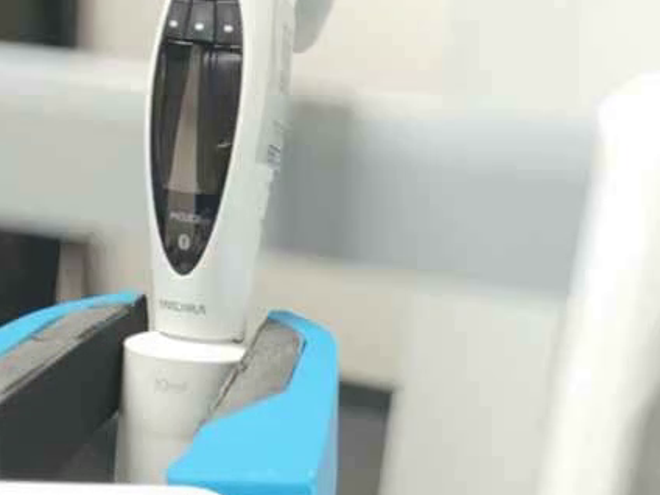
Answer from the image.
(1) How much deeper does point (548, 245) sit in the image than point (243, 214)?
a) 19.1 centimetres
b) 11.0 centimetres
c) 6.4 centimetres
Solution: c) 6.4 centimetres
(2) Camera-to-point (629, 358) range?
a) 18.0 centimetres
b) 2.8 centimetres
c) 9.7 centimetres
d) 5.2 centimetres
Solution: a) 18.0 centimetres
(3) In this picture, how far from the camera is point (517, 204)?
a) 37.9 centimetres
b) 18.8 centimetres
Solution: b) 18.8 centimetres
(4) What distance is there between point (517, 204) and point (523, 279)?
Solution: 2.2 centimetres.
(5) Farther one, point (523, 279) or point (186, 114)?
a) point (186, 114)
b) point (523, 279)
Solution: b) point (523, 279)
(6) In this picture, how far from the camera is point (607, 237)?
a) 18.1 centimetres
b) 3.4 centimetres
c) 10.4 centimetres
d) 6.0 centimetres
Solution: a) 18.1 centimetres
